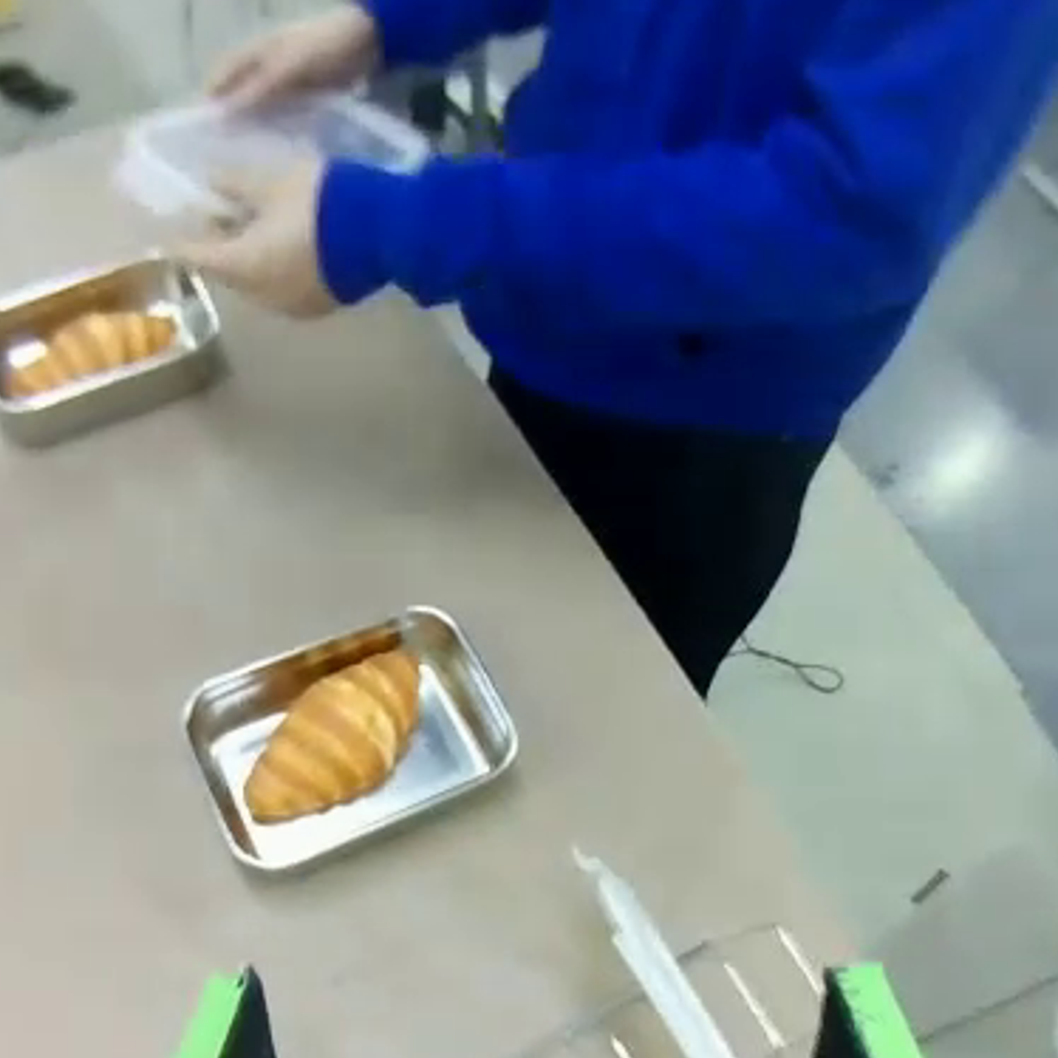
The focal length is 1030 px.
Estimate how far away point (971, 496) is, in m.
1.991
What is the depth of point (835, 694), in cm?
173.6
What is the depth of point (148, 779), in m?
0.633
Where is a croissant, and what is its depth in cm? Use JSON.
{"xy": [340, 742], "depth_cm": 61.6}
